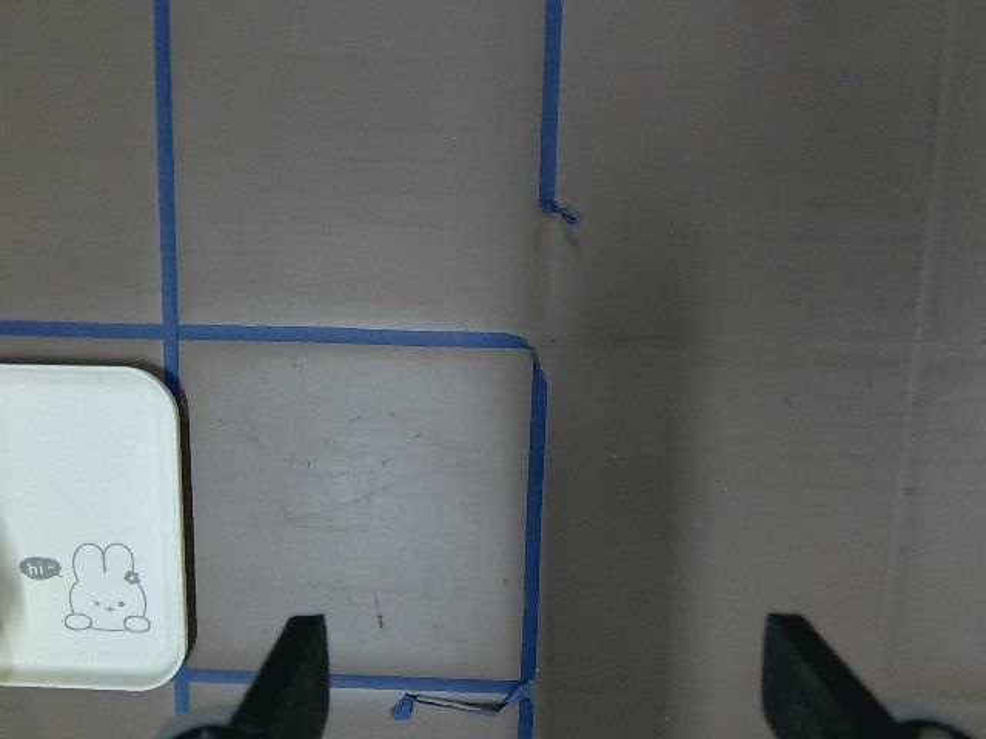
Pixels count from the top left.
1. How much lateral travel brings the tool tip in line with the small drawing @ column 108, row 599? [inches] Answer in JSON. Positive means left.
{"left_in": 11.0}
